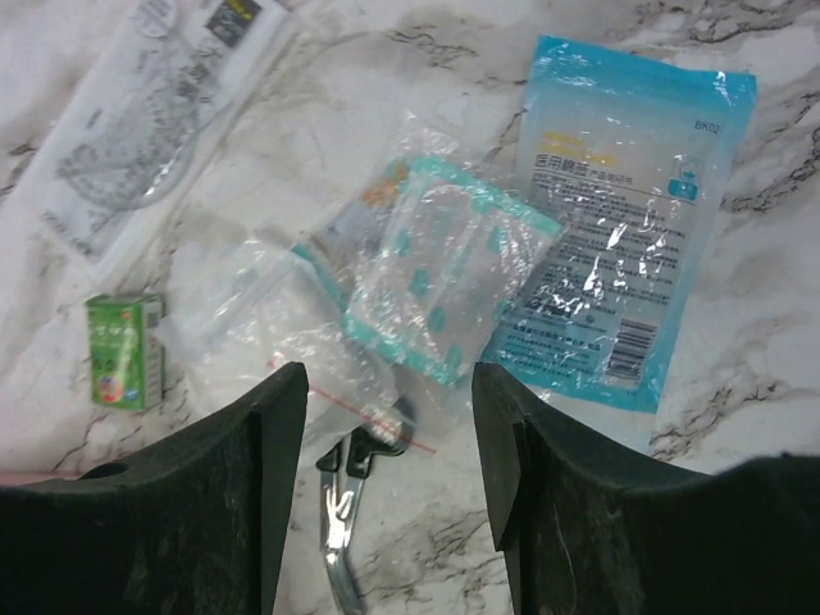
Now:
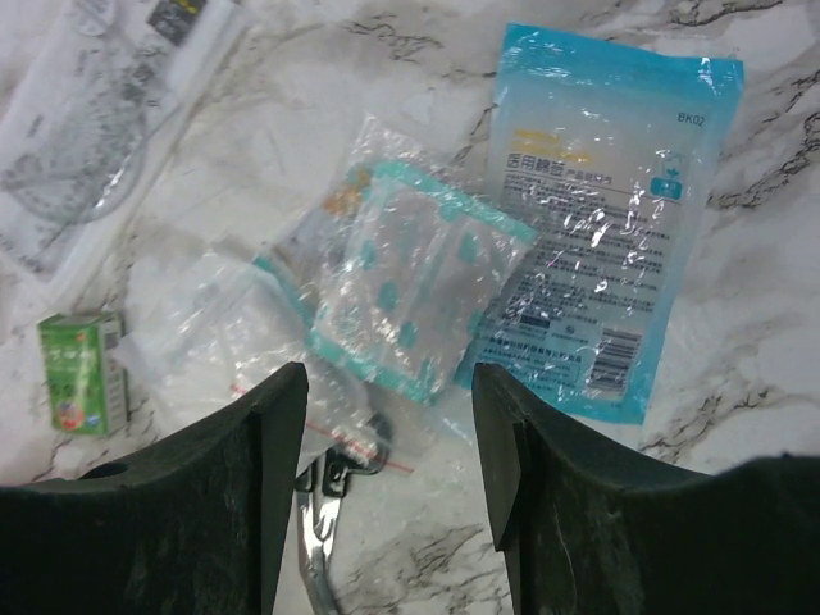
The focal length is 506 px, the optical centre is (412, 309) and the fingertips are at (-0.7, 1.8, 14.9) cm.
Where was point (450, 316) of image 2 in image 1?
[477, 303]
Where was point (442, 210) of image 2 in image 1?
[475, 203]
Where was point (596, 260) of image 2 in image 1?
[616, 255]
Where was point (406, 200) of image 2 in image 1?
[442, 192]
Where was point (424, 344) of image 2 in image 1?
[452, 329]
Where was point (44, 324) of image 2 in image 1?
[91, 302]
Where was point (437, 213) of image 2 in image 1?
[470, 205]
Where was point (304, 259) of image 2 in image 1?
[341, 247]
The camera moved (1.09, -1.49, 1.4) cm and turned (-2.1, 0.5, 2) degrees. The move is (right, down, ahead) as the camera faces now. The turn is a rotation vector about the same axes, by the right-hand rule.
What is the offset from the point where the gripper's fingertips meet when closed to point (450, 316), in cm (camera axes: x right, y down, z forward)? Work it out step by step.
In image 1: (477, 303)
Lens distortion: small
With the camera's turn undone = (477, 303) rotated by (2.1, -0.5, -2) degrees = (472, 282)
Disparity in y = 282 − 316 = -34 px
Pixels from centre = 282 − 309 = -27 px
Depth = (focal length × move down − pixels from centre × move ahead) ÷ disparity = (506 × (-1.49) − (-27) × 1.4) ÷ (-34) = (-753.94 − (-37.8)) ÷ (-34) = -716.14 ÷ (-34) = 21.1 cm
Right of the camera = (x − centre x) × depth ÷ focal length = (450 − 412) × 21.1 ÷ 506 = 1.6 cm
Down from the camera = (y − centre y) × depth ÷ focal length = (316 − 309) × 21.1 ÷ 506 = 0.3 cm
Offset = (right, down, depth) − fingertips = (1.6, 0.3, 21.1) − (-0.7, 1.8, 14.9) = (2.3, -1.5, 6.2) cm
Between the fingers? no
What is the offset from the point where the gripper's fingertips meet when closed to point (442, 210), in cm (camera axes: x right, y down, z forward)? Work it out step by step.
In image 1: (475, 203)
Lens distortion: small
With the camera's turn undone = (475, 203) rotated by (2.1, -0.5, -2) degrees = (467, 182)
Disparity in y = 182 − 210 = -28 px
Pixels from centre = 182 − 309 = -127 px
Depth = (focal length × move down − pixels from centre × move ahead) ÷ disparity = (506 × (-1.49) − (-127) × 1.4) ÷ (-28) = (-753.94 − (-177.8)) ÷ (-28) = -576.14 ÷ (-28) = 20.6 cm
Right of the camera = (x − centre x) × depth ÷ focal length = (442 − 412) × 20.6 ÷ 506 = 1.2 cm
Down from the camera = (y − centre y) × depth ÷ focal length = (210 − 309) × 20.6 ÷ 506 = -4.0 cm
Offset = (right, down, depth) − fingertips = (1.2, -4.0, 20.6) − (-0.7, 1.8, 14.9) = (1.9, -5.8, 5.7) cm
Between the fingers? no
